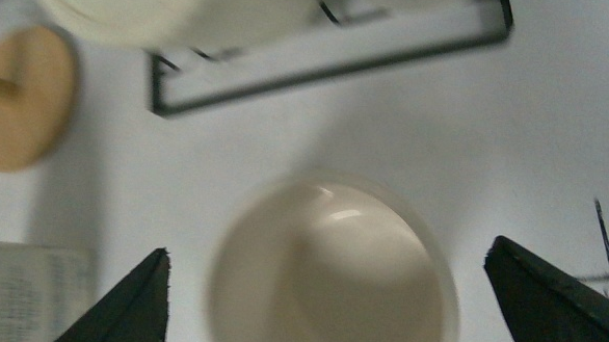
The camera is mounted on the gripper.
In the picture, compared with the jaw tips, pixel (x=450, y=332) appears lower.
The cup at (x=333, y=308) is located 0.127 m from the end effector's fingertips.
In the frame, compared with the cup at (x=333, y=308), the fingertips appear higher.
